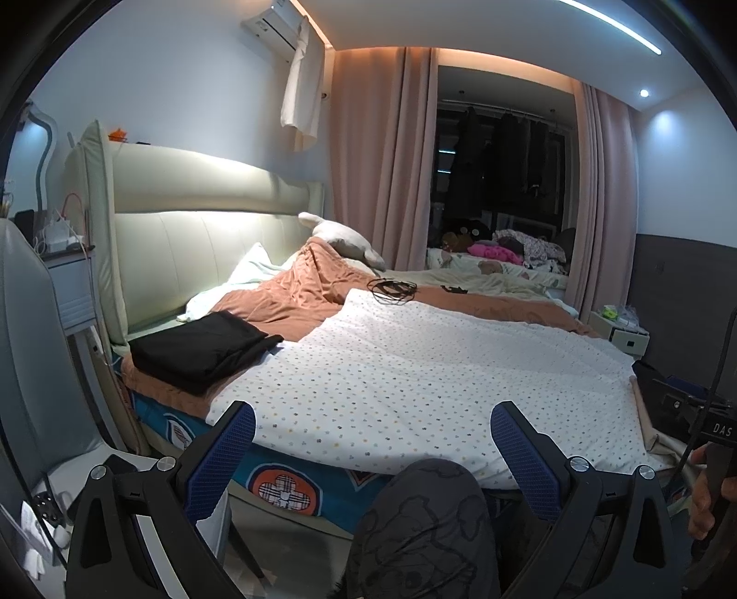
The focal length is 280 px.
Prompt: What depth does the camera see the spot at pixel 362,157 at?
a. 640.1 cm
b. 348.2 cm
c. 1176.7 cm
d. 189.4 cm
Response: d

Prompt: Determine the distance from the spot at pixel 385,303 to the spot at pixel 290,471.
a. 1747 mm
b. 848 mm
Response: b

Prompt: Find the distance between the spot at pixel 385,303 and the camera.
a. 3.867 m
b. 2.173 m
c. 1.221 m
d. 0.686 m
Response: c

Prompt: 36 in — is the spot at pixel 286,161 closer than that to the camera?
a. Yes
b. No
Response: b

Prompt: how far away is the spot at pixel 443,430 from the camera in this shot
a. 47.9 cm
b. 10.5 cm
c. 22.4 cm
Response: a

